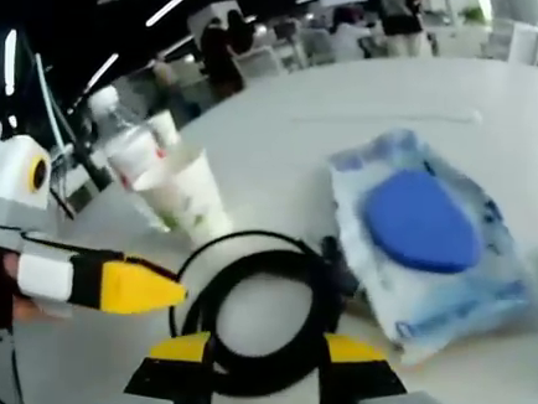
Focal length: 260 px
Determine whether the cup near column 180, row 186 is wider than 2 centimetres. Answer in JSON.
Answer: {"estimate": true}
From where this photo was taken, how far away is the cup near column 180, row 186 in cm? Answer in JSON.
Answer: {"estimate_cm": 19.7}
